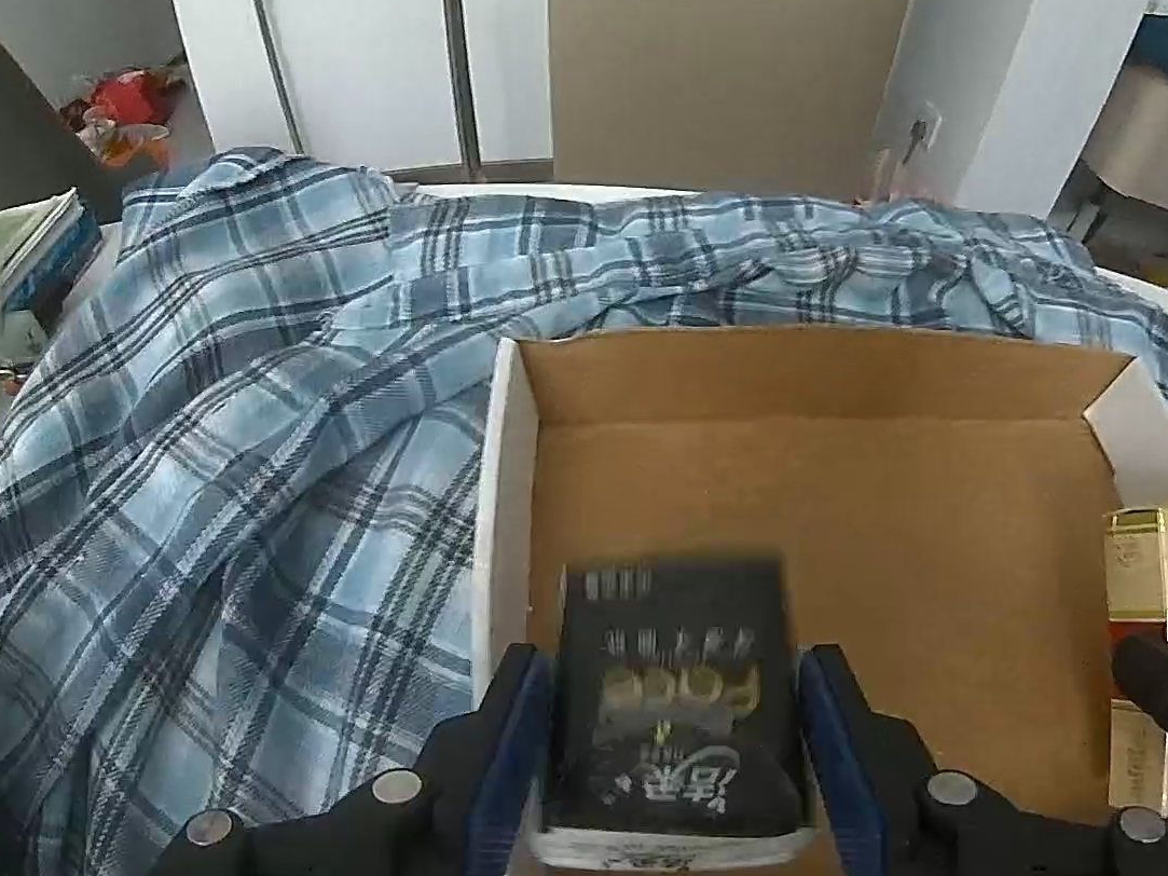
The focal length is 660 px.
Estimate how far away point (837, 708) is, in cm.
9.8
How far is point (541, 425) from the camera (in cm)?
21.6
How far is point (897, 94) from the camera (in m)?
1.311
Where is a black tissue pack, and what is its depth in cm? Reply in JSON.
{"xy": [676, 690], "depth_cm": 10.8}
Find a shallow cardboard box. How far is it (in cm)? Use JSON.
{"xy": [816, 453], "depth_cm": 22.3}
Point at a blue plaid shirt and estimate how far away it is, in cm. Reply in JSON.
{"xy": [180, 453], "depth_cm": 17.8}
